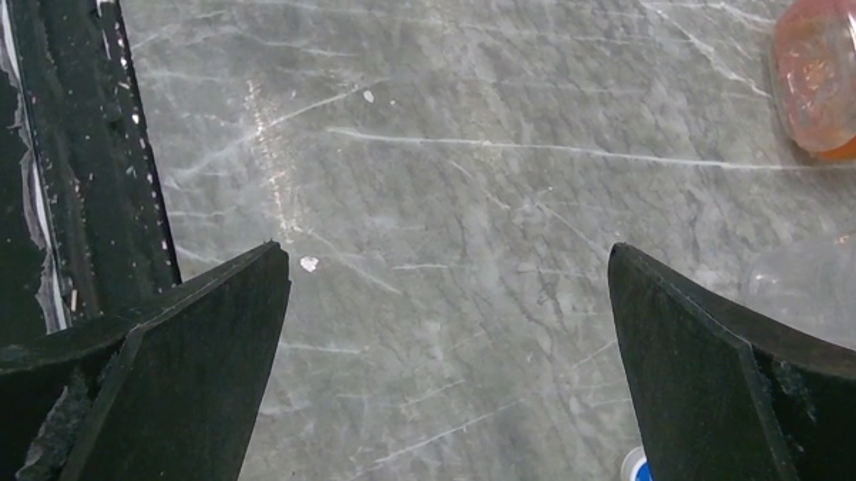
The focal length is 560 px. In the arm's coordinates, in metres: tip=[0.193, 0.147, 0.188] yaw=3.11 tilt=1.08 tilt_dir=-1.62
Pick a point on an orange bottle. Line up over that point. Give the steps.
Orange bottle: pixel (841, 41)
Going straight down, the gripper lands at: (448, 284)
Gap right in the image ≈ 0.206 m
Gap up in the image ≈ 0.127 m
Image right, in the arm's axes = (cos(yaw), sin(yaw)) = (cos(3.11), sin(3.11)) = (-1.000, 0.032)
Image up, in the arm's axes = (-sin(yaw), cos(yaw)) = (-0.032, -1.000)
Move = gap right × image right + gap up × image up = 0.206 × (-1.000, 0.032) + 0.127 × (-0.032, -1.000) = (-0.210, -0.120) m
New position = tip + move = (0.193, 0.147) + (-0.210, -0.120) = (-0.017, 0.027) m
Distance to move = √((-0.210)² + (-0.120)²) = 0.242 m
Lined up already (within 0.02 m)? 0.242 ≥ 0.02, so no
